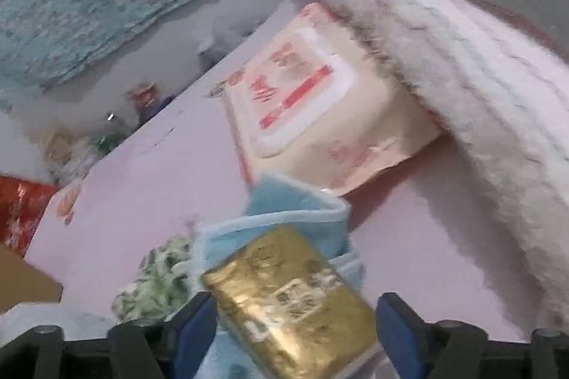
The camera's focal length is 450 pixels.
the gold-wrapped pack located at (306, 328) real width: 8 cm
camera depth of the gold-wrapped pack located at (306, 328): 19 cm
